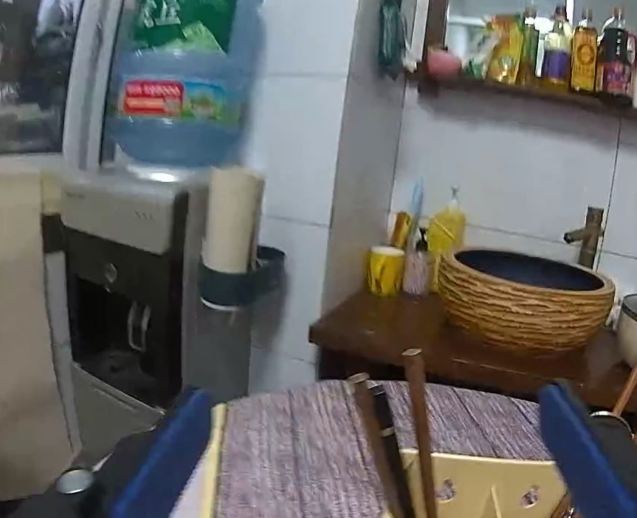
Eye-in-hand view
Between the point at (97, 18) and the point at (535, 148), the one that comes first in depth is the point at (97, 18).
Between the point at (36, 253) and the point at (227, 420), the one more in the foreground is the point at (227, 420).
The camera sees the point at (208, 366) at a depth of 34.1 in.
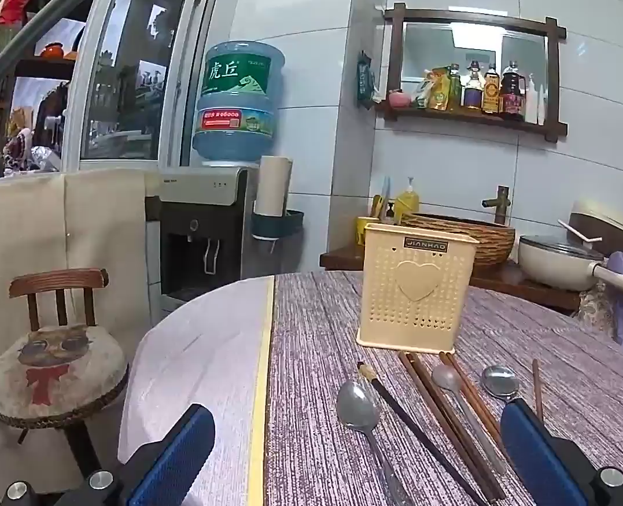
Between the point at (471, 36) and the point at (463, 498), the one that comes first in depth is the point at (463, 498).
Between the point at (248, 313) and the point at (207, 174), the one more in the foreground is the point at (248, 313).
The camera sees the point at (189, 266) at a depth of 42.3 in.
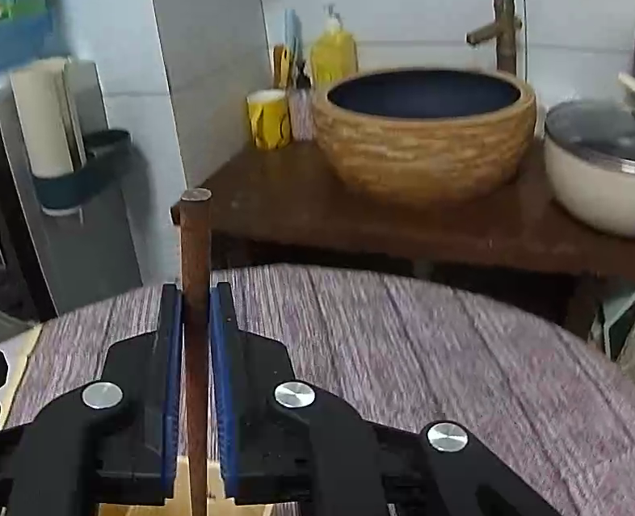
Between the point at (212, 168) and the point at (235, 390), the one that comes first in depth is the point at (235, 390).
Between the point at (304, 1) and the point at (478, 99), the one more in the foreground is the point at (478, 99).
The camera sees the point at (118, 251) at a depth of 37.2 in.
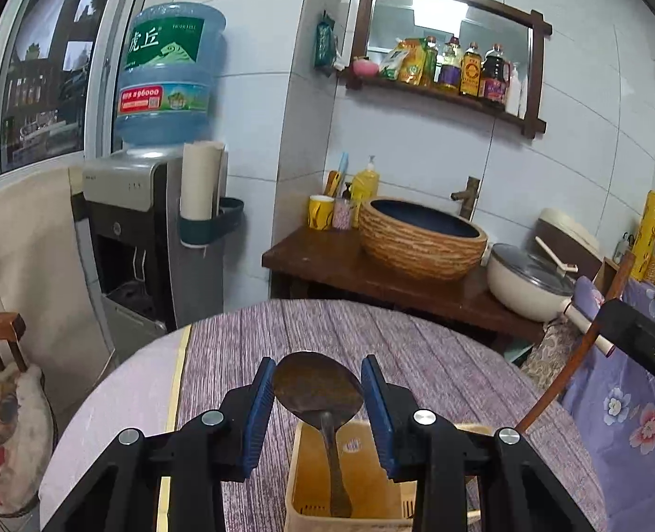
Between the point at (509, 390) and the point at (349, 177), the one that comes first in depth is the point at (509, 390).
Between the point at (355, 222) and the point at (312, 259), the one more in the foreground is the point at (312, 259).
The camera sees the point at (562, 261) at a depth of 26.8 in.
